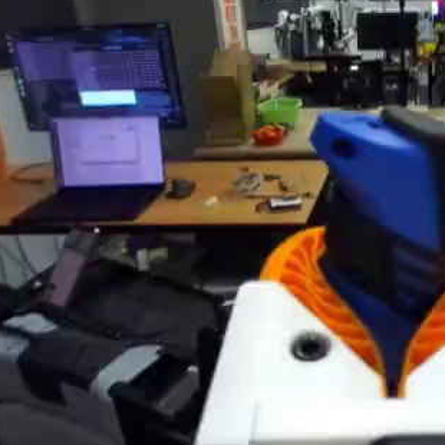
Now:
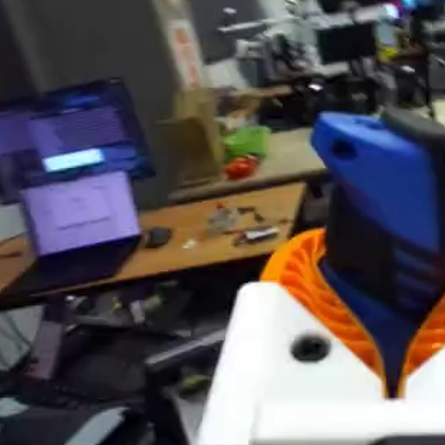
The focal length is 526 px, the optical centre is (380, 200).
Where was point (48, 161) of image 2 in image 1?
[83, 95]
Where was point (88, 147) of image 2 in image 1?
[124, 87]
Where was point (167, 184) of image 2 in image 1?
[195, 138]
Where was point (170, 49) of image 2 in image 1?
[216, 6]
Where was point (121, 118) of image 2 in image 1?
[161, 65]
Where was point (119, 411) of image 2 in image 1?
[154, 349]
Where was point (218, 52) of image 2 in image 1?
[260, 18]
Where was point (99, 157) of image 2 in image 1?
[134, 99]
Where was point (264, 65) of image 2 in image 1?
[302, 39]
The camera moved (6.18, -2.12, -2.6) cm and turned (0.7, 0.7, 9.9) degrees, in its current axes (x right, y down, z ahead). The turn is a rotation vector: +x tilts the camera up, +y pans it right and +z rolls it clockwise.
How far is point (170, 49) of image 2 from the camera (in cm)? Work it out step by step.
In image 1: (216, 6)
Lens distortion: small
Corrected for the turn = (216, 6) rotated by (-0.7, -0.7, -9.9) degrees = (179, 44)
Disparity in x = 179 - 170 = 9 px, too small to triangulate
Estimated depth ≈ 276.3 cm
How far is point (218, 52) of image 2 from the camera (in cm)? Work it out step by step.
In image 1: (260, 18)
Lens distortion: small
Corrected for the turn = (260, 18) rotated by (-0.7, -0.7, -9.9) degrees = (225, 48)
Disparity in x = 225 - 218 = 7 px, too small to triangulate
Estimated depth ≈ 458.0 cm
